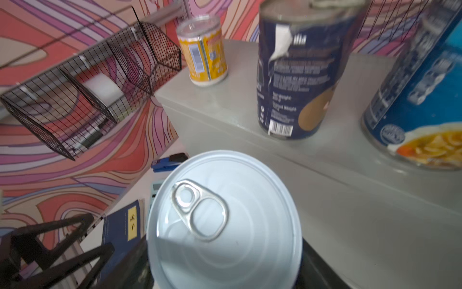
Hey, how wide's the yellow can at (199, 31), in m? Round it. ~0.06 metres.
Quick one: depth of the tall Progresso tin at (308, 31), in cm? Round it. ~10 centimetres.
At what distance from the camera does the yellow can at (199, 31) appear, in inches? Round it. ~8 inches.
